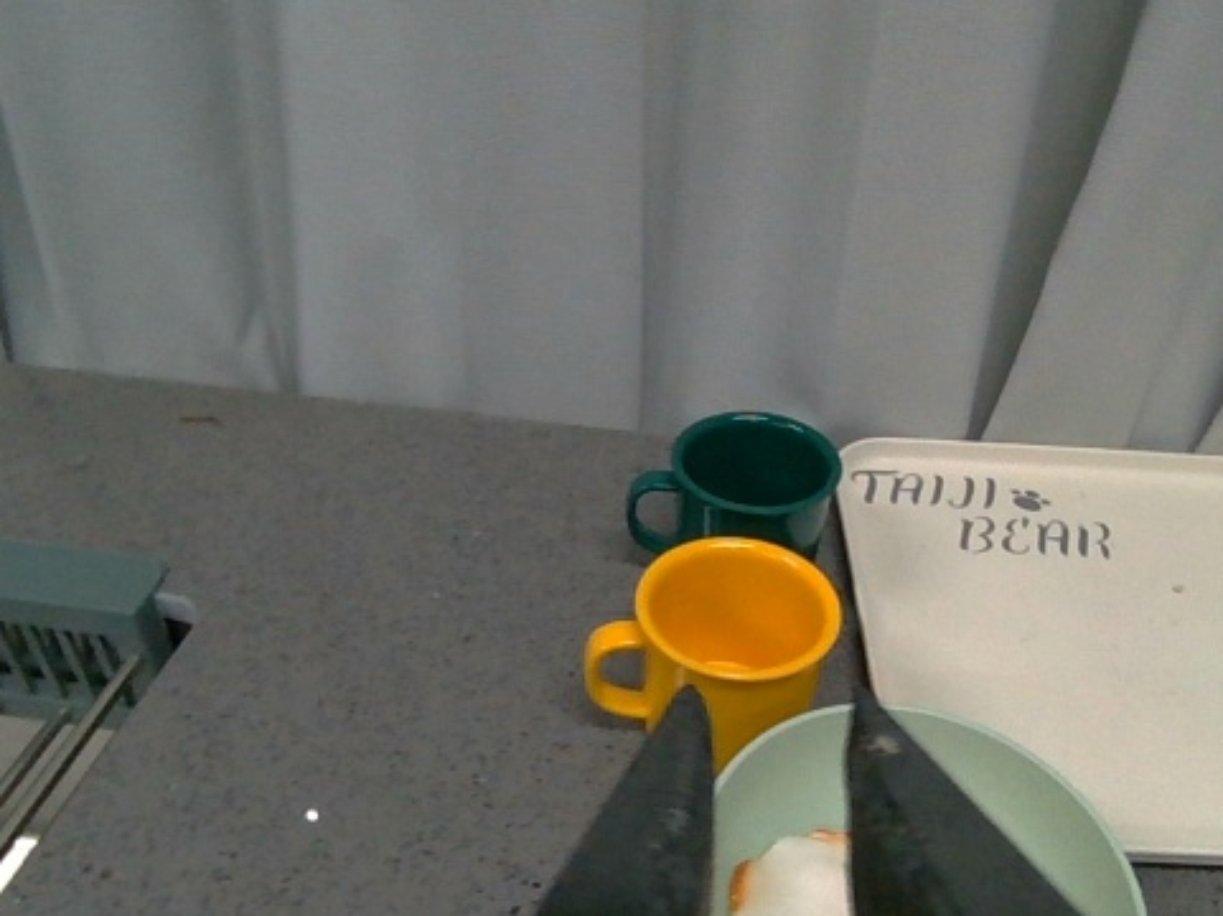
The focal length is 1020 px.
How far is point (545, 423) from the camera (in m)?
0.61
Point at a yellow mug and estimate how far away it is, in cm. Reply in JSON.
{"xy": [738, 619], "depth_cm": 41.1}
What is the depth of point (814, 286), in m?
0.54
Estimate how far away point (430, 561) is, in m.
0.50
